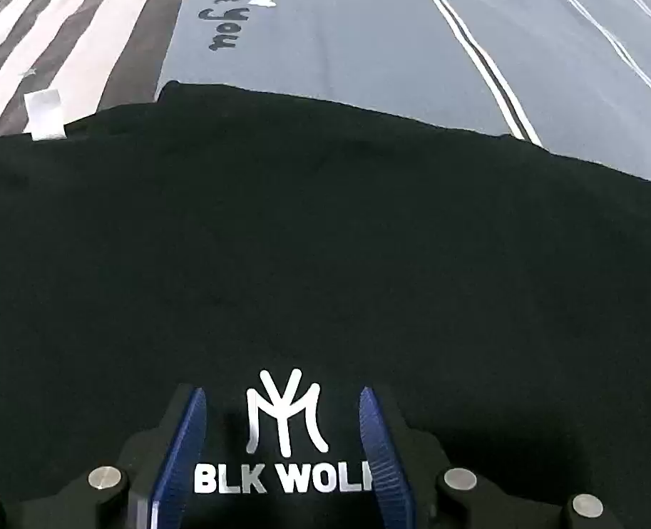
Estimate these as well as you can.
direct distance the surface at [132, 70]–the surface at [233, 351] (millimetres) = 239
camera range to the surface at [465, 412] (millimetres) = 144
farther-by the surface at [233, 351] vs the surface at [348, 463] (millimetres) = 21
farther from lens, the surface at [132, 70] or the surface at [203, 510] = surface at [132, 70]
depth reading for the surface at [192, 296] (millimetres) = 169
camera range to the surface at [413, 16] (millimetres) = 316
